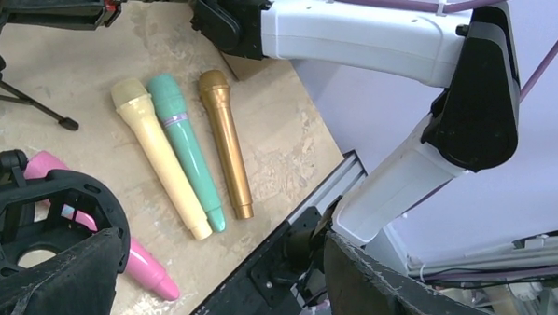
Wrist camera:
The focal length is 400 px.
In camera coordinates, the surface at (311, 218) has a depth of 72 centimeters.
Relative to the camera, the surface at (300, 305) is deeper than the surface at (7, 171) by 39 centimeters.
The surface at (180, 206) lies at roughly 53 centimeters from the camera.
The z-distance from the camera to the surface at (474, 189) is 78 centimeters.
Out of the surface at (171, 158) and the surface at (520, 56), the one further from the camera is the surface at (520, 56).
